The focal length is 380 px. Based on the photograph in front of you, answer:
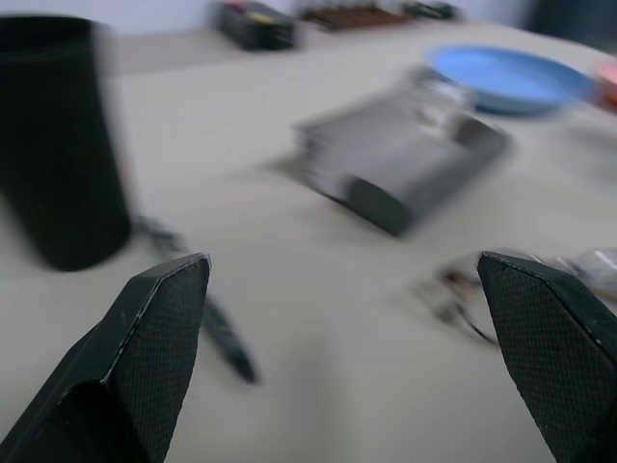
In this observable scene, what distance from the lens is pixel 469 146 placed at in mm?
284

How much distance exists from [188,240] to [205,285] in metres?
0.137

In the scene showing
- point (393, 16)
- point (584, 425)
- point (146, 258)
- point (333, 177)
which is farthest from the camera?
point (393, 16)

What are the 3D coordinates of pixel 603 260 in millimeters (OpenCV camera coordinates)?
(178, 16, 227)

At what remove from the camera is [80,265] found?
0.679 feet

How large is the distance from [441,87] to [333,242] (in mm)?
248

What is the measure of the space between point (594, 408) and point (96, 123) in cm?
20.0

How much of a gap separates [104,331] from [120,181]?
0.165 meters

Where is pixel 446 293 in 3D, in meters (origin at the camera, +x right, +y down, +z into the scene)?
(0.073, 0.032, 0.202)

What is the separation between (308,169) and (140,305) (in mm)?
219

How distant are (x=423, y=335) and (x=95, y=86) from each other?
0.622ft

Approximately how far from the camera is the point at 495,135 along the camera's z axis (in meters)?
0.302

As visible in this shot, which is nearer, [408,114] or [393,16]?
[408,114]

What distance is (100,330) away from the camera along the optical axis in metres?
0.062

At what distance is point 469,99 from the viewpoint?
0.406 m

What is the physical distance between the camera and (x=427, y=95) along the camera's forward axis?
377mm

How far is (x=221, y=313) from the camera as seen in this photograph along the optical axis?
0.607 ft

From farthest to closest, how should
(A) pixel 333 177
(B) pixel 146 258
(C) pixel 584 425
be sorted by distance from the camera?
1. (A) pixel 333 177
2. (B) pixel 146 258
3. (C) pixel 584 425

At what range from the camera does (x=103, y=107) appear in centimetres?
17.6

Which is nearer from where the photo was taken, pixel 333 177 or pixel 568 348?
pixel 568 348

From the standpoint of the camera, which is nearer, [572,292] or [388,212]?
[572,292]

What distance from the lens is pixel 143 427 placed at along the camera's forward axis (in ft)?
0.204

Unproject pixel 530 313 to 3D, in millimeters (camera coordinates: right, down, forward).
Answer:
(45, 16, 77)
